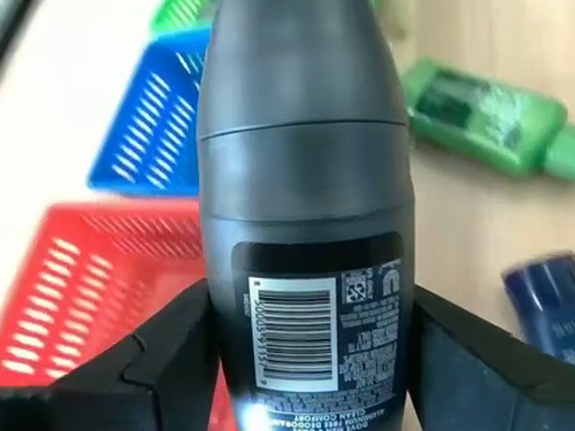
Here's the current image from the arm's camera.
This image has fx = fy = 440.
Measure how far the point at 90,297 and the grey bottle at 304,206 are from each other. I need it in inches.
9.1
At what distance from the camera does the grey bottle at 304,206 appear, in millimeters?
74
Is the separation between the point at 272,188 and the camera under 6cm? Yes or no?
no
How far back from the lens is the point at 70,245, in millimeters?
252
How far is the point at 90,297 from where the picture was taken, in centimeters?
26.2
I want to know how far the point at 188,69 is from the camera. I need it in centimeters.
29.4
